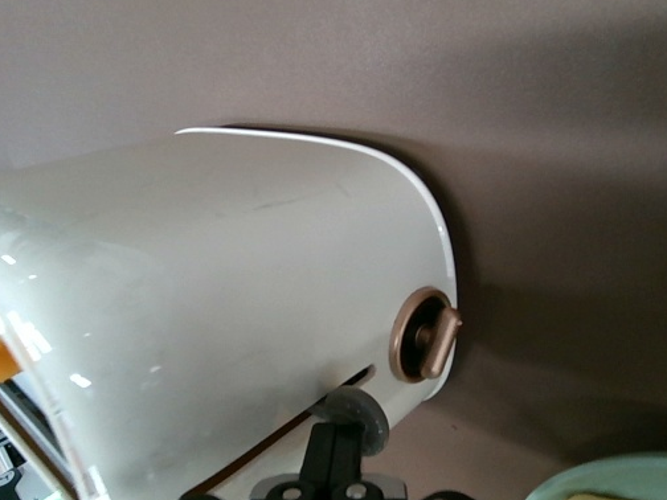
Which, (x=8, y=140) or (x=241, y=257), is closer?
(x=241, y=257)

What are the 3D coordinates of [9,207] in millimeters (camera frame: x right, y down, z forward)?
(-111, -15, 184)

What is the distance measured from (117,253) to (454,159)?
137 millimetres

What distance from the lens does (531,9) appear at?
6.91 inches

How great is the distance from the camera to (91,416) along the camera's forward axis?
0.130 m

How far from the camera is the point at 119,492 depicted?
133 millimetres

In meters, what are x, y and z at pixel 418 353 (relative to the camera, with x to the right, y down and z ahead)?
(0.034, 0.041, 0.199)

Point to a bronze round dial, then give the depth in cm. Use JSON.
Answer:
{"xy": [424, 333], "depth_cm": 19.8}

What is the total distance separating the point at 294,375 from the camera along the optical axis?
158 millimetres

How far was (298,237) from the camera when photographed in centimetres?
17.1

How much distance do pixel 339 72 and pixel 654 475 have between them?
217 mm

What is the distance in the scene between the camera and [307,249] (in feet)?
0.556

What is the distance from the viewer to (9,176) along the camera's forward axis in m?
0.234

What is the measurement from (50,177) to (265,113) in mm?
117

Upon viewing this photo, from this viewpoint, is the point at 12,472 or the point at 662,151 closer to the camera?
the point at 662,151

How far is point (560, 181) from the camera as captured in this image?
187mm

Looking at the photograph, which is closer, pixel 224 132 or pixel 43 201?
pixel 43 201

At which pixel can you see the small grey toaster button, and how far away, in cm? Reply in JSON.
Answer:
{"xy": [357, 412], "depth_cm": 15.2}

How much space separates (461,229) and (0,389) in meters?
0.239
